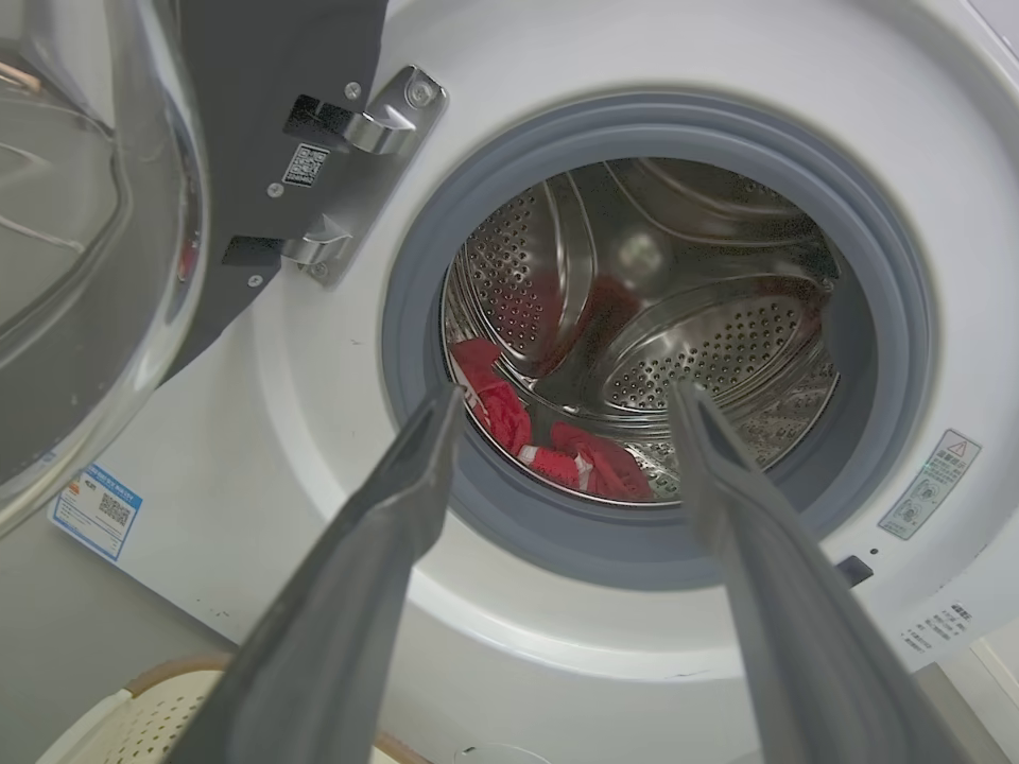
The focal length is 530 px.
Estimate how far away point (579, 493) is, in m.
0.494
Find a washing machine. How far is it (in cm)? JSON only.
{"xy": [878, 213], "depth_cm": 27.7}
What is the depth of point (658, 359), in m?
0.764
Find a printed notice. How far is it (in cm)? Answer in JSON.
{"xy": [957, 449], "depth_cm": 33.0}
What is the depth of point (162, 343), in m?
0.153
